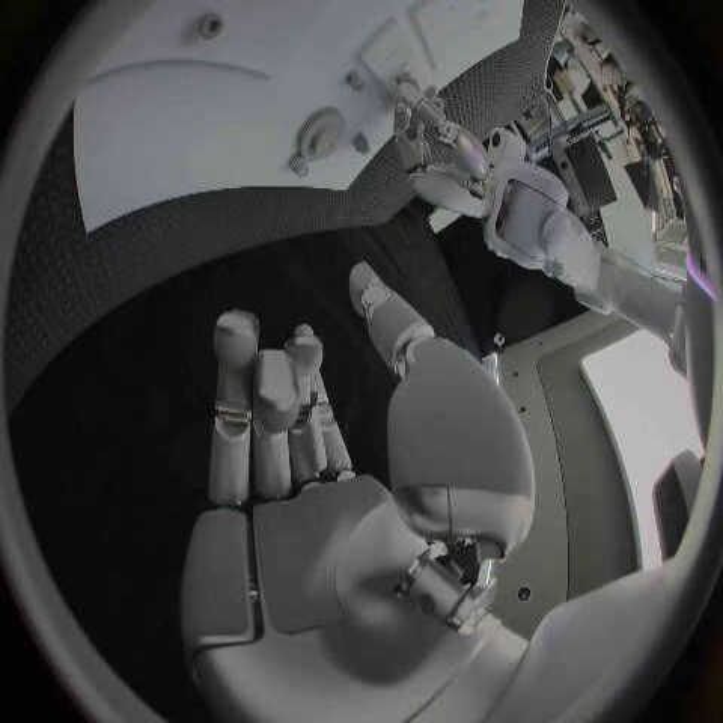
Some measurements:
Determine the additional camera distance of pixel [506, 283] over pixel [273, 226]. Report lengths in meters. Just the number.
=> 1.80
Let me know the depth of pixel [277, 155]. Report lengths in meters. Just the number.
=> 0.18
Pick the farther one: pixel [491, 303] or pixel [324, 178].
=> pixel [491, 303]
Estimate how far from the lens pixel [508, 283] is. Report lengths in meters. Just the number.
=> 2.10
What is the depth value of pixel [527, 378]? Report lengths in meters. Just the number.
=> 1.77
